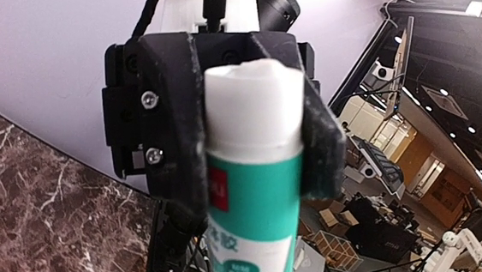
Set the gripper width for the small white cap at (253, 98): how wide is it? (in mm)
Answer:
20
